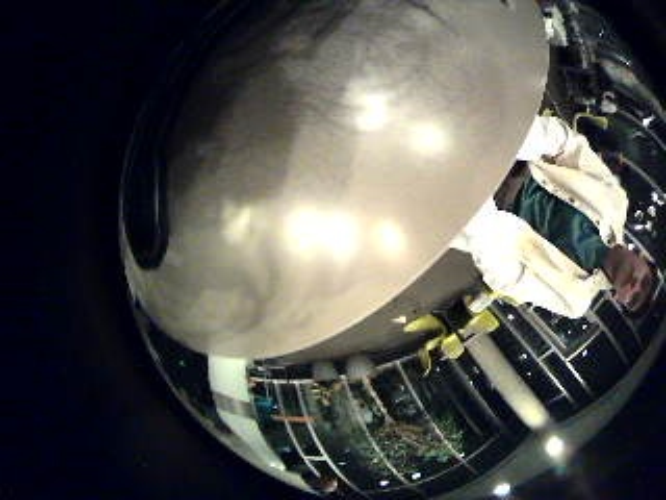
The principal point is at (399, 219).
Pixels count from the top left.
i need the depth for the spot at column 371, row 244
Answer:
Somewhere near 0.09 m.
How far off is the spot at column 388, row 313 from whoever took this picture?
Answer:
Depth: 1.65 m.
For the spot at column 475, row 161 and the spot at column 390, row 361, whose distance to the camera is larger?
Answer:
The spot at column 390, row 361 lies farther out.
